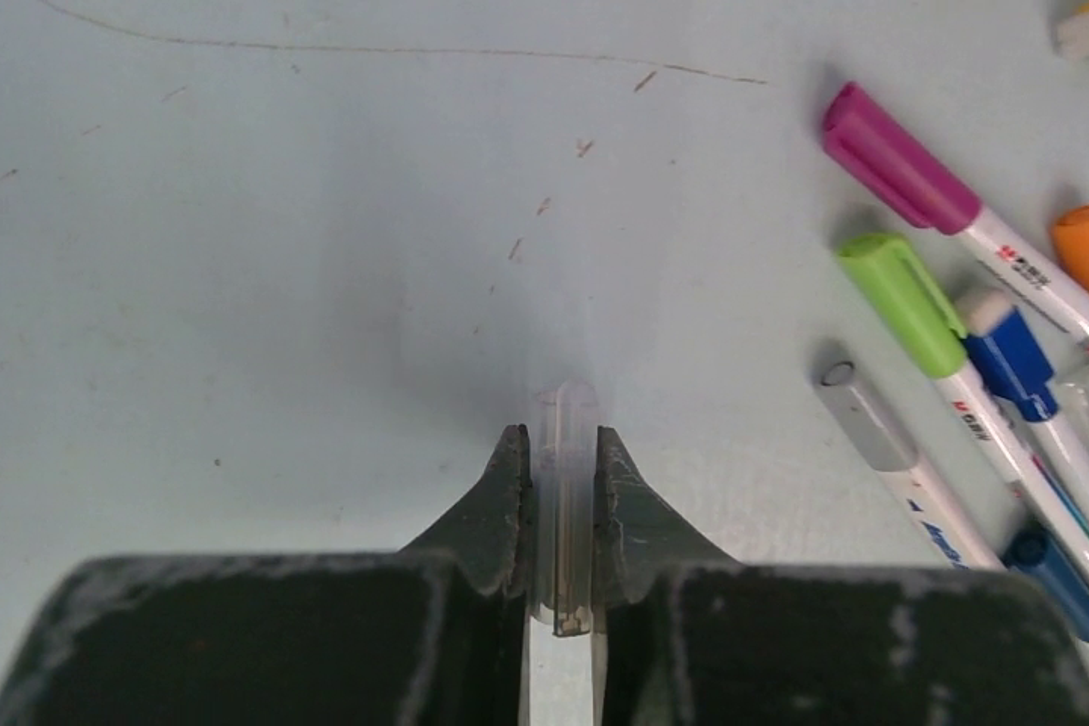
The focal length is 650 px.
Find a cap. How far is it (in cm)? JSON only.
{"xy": [868, 144], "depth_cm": 14.2}
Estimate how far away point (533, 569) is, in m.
0.113
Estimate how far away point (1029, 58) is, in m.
0.156
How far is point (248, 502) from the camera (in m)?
0.145
